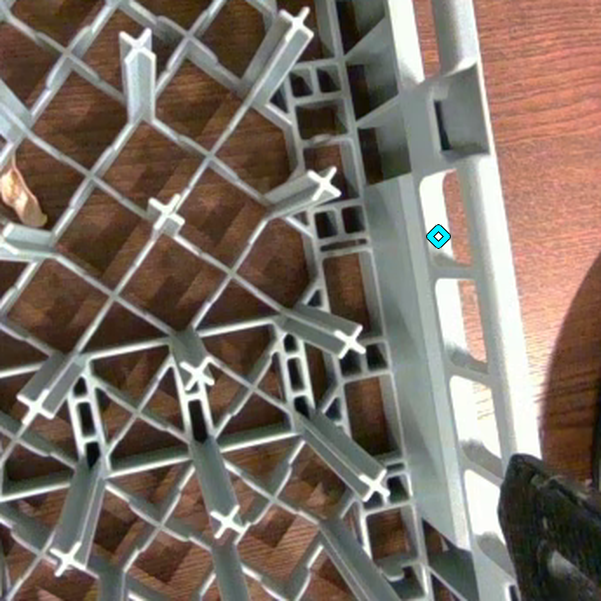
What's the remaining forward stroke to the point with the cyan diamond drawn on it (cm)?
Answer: 14.2 centimetres
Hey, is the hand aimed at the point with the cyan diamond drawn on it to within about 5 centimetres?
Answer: No
